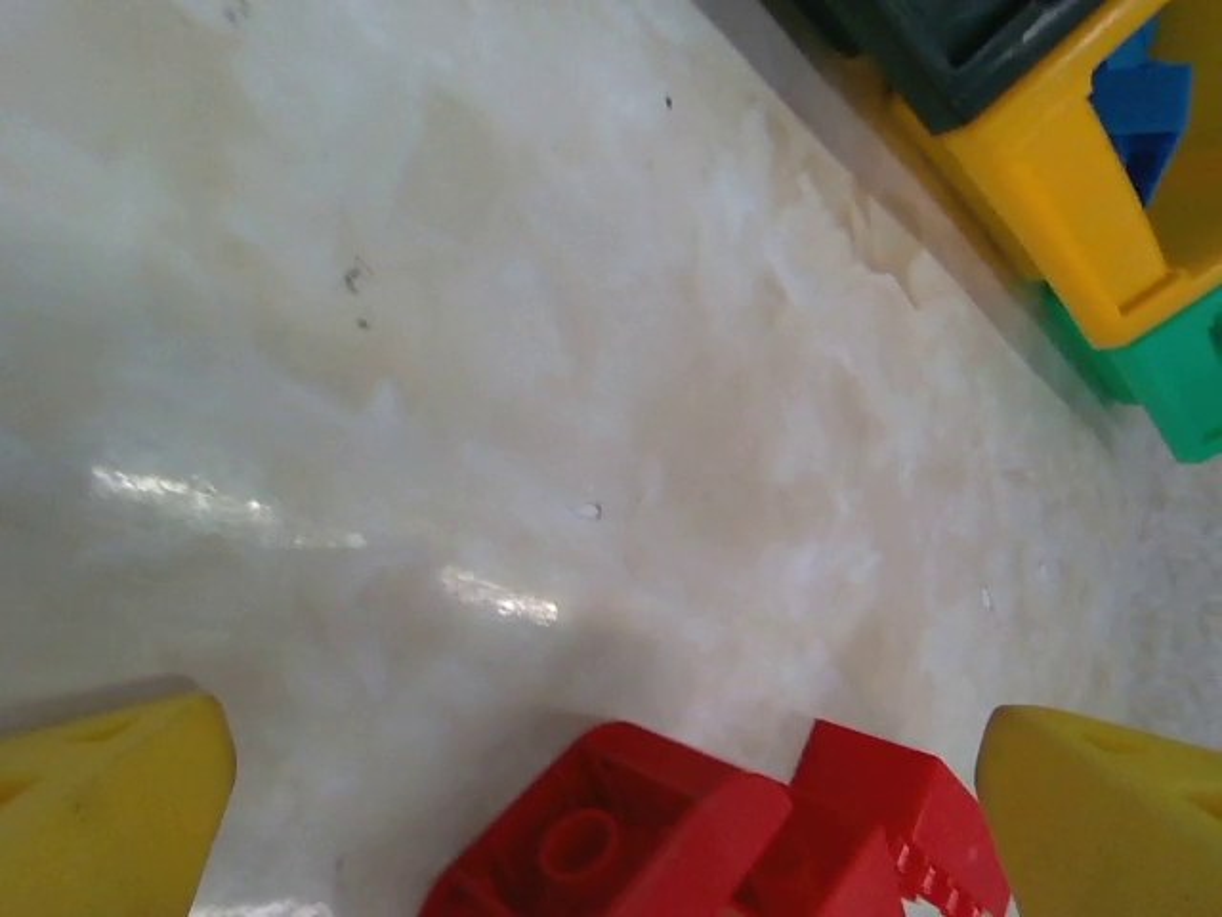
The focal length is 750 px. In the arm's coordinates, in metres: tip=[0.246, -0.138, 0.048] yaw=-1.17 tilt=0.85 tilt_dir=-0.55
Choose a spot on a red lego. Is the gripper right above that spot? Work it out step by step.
Red lego: pixel (638, 826)
Going straight down, the gripper lands at: (447, 675)
Gap right in the image ≈ 0.021 m
Gap up in the image ≈ -0.023 m
Image right, in the arm's axes = (cos(yaw), sin(yaw)) = (cos(-1.17), sin(-1.17)) = (0.390, -0.921)
Image up, in the arm's axes = (-sin(yaw), cos(yaw)) = (0.921, 0.390)
Move = gap right × image right + gap up × image up = 0.021 × (0.390, -0.921) + (-0.023) × (0.921, 0.390) = (-0.013, -0.028) m
Target = tip + move = (0.246, -0.138) + (-0.013, -0.028) = (0.233, -0.166) m
Length of the move = √((-0.013)² + (-0.028)²) = 0.031 m
Lined up (within 0.02 m)? 0.031 ≥ 0.02, so no
